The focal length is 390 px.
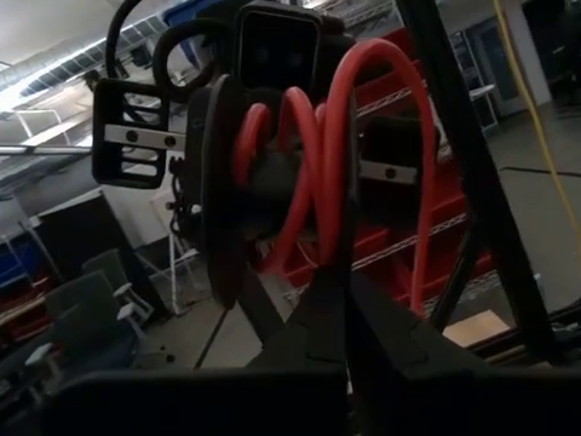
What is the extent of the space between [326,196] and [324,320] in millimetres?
34

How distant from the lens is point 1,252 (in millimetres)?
4510

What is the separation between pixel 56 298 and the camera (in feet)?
10.410

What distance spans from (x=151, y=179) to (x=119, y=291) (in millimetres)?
3326

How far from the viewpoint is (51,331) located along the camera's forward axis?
318.1 centimetres

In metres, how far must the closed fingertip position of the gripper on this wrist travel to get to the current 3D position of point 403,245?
1.866

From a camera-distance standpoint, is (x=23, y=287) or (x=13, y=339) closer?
(x=13, y=339)

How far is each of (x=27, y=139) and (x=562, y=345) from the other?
5660 mm

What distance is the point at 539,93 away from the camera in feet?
16.042

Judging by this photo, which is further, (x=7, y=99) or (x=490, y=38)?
(x=490, y=38)

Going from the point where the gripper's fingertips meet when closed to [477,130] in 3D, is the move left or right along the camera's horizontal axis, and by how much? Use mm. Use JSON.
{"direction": "right", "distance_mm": 216}

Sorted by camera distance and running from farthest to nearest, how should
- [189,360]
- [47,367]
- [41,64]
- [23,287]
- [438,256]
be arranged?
[23,287], [41,64], [189,360], [47,367], [438,256]

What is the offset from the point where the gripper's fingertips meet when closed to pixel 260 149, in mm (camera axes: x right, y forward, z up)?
(-26, 11, 41)

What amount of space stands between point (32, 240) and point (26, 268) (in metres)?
0.315

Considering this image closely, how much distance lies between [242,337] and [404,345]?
135.71 inches

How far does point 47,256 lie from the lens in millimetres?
4312

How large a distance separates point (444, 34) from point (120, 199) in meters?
5.034

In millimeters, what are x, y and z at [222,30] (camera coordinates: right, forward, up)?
(-44, 257, 121)

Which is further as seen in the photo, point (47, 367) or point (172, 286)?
point (172, 286)

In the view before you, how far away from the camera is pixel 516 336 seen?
0.582 m

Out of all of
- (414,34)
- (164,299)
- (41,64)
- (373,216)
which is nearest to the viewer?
(373,216)

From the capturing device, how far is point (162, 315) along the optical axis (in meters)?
4.866

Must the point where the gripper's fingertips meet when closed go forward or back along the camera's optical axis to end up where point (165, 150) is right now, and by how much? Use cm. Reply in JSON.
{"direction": "forward", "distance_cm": 10.7}

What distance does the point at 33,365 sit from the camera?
9.263 ft

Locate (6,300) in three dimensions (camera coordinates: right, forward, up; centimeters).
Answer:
(-302.6, 434.9, -88.8)

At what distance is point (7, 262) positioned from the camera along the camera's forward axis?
14.697 feet

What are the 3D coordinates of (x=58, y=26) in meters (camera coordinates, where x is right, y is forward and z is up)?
(-2.056, 3.611, 1.707)
